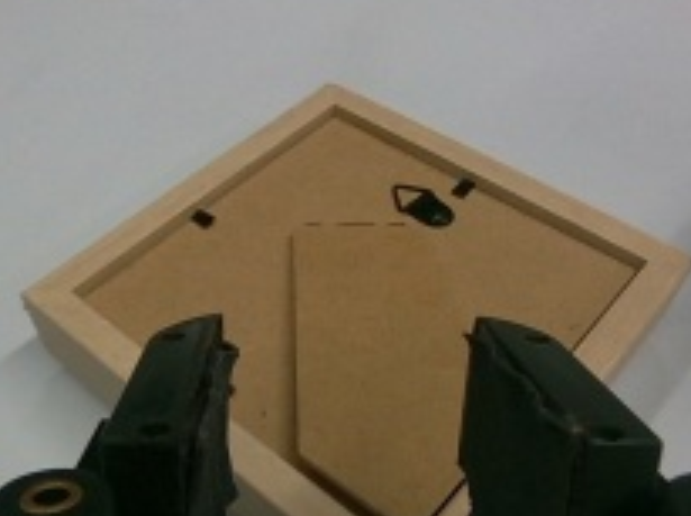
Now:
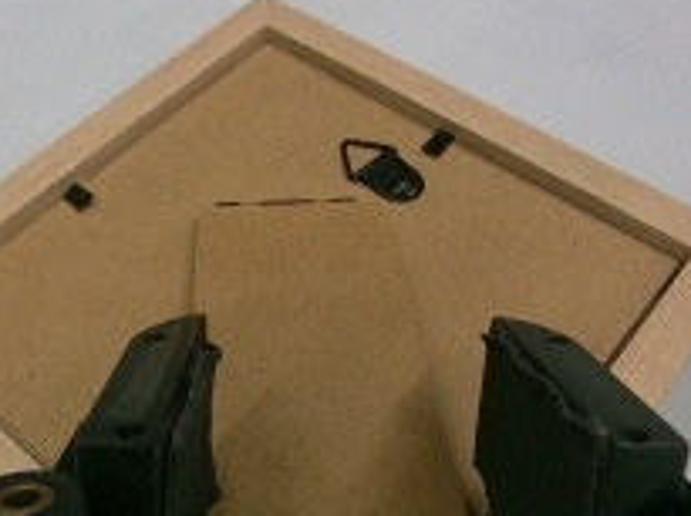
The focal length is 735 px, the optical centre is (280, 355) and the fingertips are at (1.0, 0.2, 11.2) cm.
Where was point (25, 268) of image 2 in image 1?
[168, 265]
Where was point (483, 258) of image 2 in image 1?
[497, 265]
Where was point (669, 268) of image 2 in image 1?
[628, 274]
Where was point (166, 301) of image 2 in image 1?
[273, 288]
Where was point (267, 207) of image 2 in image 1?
[342, 227]
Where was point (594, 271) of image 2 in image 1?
[575, 276]
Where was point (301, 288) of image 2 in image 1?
[370, 280]
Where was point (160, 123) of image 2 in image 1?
[259, 169]
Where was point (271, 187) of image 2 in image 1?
[344, 214]
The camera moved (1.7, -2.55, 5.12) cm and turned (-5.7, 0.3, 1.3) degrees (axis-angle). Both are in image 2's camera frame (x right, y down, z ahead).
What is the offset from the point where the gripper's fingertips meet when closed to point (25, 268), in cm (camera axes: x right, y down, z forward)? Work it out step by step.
Match in image 1: (168, 265)
Lens distortion: small
With the camera's turn undone = (168, 265) rotated by (5.7, -0.3, -1.3) degrees = (159, 192)
Disparity in x = 159 - 25 = 134 px
Pixels from centre = 159 - 280 = -121 px
Depth = (focal length * move right - pixels from centre * move ahead) / disparity = (735 * 1.7 - (-121) * 5.12) / 134 = (1249.5 - (-619.52)) / 134 = 1869.02 / 134 = 13.9 cm
Right of the camera = (x - centre x) * depth / focal length = (25 - 280) * 13.9 / 735 = -4.8 cm
Down from the camera = (y - centre y) * depth / focal length = (268 - 355) * 13.9 / 735 = -1.6 cm
From the fingertips = (right, down, depth) - fingertips = (-4.8, -1.6, 13.9) - (1.0, 0.2, 11.2) = (-5.8, -1.8, 2.7) cm
Would closing now pinch that exact spot? no
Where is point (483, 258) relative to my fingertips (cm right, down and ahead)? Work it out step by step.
Match in image 1: (497, 265)
Lens distortion: small
With the camera's turn undone = (497, 265) rotated by (5.7, -0.3, -1.3) degrees = (494, 185)
Disparity in y = 185 - 258 = -73 px
Pixels from centre = 185 - 355 = -170 px
Depth = (focal length * move down - pixels from centre * move ahead) / disparity = (735 * (-2.55) - (-170) * 5.12) / (-73) = (-1874.25 - (-870.4)) / (-73) = -1003.85 / (-73) = 13.8 cm
Right of the camera = (x - centre x) * depth / focal length = (483 - 280) * 13.8 / 735 = 3.8 cm
Down from the camera = (y - centre y) * depth / focal length = (258 - 355) * 13.8 / 735 = -1.8 cm
From the fingertips = (right, down, depth) - fingertips = (3.8, -1.8, 13.8) - (1.0, 0.2, 11.2) = (2.8, -2.0, 2.6) cm
Would closing now pinch that exact spot? no
